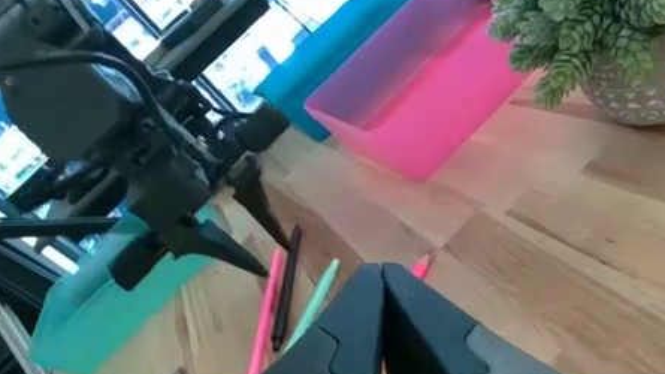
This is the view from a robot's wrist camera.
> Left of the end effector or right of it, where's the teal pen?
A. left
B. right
A
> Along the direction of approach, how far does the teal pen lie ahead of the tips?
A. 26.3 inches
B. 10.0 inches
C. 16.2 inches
B
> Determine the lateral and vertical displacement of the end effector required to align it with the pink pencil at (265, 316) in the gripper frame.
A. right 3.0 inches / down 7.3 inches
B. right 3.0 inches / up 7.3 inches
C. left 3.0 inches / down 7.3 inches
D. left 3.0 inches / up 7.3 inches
C
